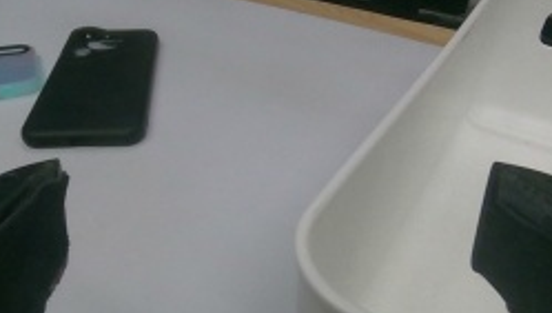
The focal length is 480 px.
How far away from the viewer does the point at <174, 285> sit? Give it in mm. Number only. 210
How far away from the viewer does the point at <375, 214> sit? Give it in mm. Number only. 182
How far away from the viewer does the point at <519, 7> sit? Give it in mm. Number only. 297
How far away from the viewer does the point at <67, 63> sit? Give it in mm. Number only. 355
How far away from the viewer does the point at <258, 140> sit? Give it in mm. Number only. 303
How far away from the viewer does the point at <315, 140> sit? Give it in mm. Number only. 307
